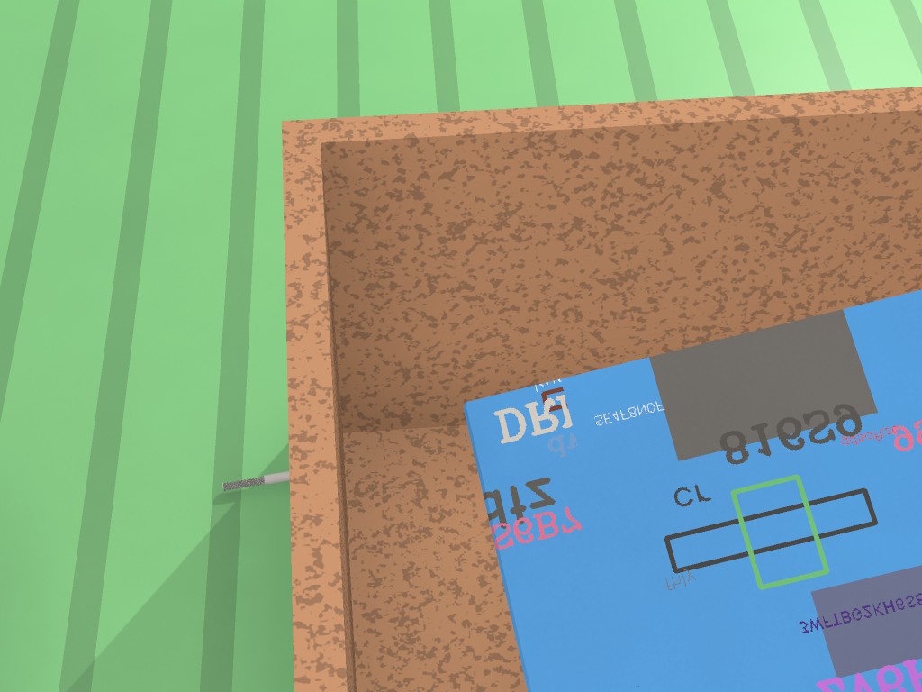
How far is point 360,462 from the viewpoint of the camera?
1.606 feet

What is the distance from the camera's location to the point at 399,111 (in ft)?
2.015

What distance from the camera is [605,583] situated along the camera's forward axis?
0.356 metres

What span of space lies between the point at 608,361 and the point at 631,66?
19.2 cm

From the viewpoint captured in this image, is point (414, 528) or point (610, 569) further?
point (414, 528)

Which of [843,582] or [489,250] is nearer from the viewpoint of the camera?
[843,582]

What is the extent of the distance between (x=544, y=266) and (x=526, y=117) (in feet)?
0.165

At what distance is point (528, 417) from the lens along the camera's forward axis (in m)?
0.373

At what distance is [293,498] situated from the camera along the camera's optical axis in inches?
13.07

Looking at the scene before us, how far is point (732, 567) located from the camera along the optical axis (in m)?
0.353

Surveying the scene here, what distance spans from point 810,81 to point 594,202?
22.7 centimetres

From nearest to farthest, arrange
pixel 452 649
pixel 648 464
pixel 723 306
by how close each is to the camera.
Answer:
pixel 648 464 < pixel 452 649 < pixel 723 306

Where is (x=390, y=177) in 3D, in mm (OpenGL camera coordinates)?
(-19, 45, -423)

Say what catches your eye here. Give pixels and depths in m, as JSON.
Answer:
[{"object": "bolt", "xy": [257, 480], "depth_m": 0.484}]

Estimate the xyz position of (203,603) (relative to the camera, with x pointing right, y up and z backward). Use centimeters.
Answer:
(-7.4, -7.4, -45.7)

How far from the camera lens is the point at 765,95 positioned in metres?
0.427

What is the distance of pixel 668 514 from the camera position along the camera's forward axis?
360 mm

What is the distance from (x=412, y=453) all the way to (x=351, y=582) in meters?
0.051
